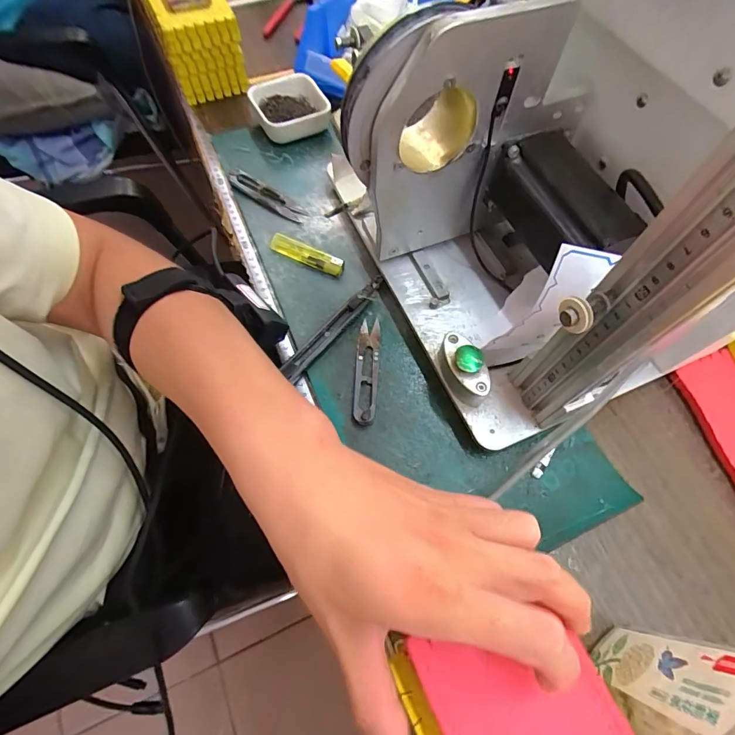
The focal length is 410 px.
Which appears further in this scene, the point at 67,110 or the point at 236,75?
the point at 67,110

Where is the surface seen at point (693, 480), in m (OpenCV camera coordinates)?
(0.263, 0.091, 0.327)

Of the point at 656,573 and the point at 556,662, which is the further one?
the point at 656,573

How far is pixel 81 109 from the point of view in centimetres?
75.5

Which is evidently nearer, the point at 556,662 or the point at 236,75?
the point at 556,662

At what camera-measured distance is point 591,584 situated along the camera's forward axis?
0.29m

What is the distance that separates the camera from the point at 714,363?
0.36m

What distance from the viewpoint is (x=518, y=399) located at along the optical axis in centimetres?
33.3

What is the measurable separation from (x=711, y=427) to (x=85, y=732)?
114.2 centimetres

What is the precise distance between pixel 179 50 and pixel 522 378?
0.52 m

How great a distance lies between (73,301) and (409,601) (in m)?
0.29

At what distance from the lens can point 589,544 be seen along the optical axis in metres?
0.31

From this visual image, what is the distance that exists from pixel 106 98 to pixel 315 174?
1.866ft

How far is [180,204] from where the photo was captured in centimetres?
97.4

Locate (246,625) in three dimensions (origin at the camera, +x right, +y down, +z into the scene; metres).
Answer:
(-0.251, 0.533, 0.841)

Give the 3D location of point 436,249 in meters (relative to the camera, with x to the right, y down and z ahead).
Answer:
(0.066, -0.114, 0.392)

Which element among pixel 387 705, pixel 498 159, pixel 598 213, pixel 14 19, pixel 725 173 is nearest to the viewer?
pixel 725 173

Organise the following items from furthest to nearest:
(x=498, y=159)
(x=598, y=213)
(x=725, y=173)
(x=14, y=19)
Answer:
(x=14, y=19) > (x=498, y=159) > (x=598, y=213) > (x=725, y=173)

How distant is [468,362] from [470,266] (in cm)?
12.6

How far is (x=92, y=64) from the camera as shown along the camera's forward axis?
2.266ft

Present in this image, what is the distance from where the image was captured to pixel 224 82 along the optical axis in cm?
50.7

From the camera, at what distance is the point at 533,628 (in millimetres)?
161

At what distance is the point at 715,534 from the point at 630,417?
102 millimetres
